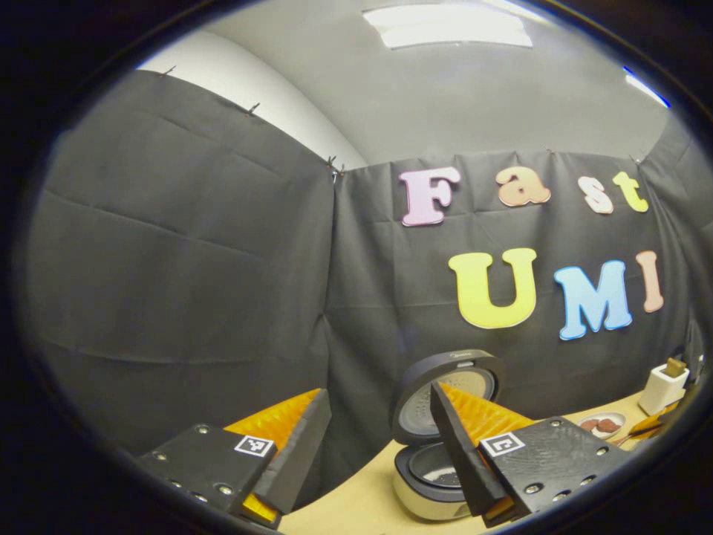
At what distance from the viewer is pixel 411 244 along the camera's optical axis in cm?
101.8

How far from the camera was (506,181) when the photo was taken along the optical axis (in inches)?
35.59

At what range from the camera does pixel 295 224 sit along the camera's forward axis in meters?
1.05

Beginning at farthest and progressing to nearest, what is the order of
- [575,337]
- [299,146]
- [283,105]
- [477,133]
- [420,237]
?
[477,133] → [283,105] → [299,146] → [420,237] → [575,337]

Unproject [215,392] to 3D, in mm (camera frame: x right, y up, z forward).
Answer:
(-439, -422, 531)

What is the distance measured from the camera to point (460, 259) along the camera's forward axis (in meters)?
0.89

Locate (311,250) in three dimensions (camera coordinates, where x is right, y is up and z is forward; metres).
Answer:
(-0.209, 0.088, 1.083)

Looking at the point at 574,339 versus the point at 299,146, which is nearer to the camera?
the point at 574,339

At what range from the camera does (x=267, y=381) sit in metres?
0.71

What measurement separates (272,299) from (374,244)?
53.5 cm

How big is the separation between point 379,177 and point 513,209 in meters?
0.74

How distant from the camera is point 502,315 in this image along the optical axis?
2.407ft

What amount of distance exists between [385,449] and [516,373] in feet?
1.85

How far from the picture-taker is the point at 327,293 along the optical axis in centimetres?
108.9

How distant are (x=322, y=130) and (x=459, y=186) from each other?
1956 millimetres

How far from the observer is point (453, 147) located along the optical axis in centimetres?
243.4

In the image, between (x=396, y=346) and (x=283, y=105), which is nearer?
(x=396, y=346)

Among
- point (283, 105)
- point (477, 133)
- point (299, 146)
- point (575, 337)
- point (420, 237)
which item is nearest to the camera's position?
point (575, 337)

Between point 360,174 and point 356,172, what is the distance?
3.3 cm

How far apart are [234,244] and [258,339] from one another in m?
0.38

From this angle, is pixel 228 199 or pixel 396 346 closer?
pixel 228 199

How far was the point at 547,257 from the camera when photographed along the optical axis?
720 mm

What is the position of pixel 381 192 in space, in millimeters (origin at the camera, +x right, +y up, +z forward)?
(126, 455, 1196)
